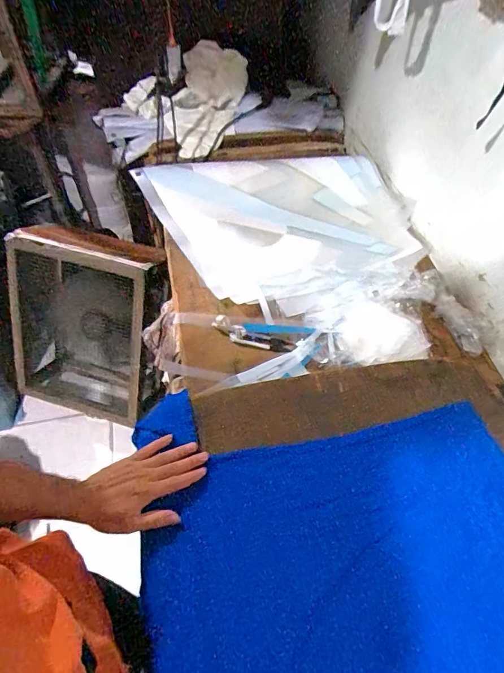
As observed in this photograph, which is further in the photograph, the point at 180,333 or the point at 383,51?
the point at 383,51

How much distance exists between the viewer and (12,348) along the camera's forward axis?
1.432 meters

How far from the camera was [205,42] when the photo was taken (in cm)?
126.8

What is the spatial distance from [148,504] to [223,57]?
1253 millimetres

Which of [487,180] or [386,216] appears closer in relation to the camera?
[487,180]

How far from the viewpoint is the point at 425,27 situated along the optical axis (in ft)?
2.861

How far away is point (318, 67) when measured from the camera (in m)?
1.262

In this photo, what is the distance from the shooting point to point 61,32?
1.367 meters

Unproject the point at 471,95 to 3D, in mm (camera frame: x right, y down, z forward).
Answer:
(429, -471, 791)

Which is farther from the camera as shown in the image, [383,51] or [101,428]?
[101,428]

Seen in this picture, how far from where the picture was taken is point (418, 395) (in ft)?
2.326

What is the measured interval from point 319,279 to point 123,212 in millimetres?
1553

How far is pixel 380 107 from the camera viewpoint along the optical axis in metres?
1.126

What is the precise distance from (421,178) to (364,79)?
1.272ft

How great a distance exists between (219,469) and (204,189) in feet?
2.306

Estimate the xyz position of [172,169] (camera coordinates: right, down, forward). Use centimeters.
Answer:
(-20.4, -42.9, 103.8)

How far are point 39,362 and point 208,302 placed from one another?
1.063 meters

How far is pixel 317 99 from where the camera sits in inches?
50.91

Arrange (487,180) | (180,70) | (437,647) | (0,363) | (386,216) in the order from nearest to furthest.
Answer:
1. (437,647)
2. (487,180)
3. (386,216)
4. (180,70)
5. (0,363)

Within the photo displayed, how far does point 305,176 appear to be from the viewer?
105.9 centimetres

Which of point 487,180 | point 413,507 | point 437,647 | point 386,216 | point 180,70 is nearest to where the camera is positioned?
point 437,647

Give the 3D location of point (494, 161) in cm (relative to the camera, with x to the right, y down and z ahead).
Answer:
(45.1, -32.5, 75.2)

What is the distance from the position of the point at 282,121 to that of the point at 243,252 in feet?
2.016
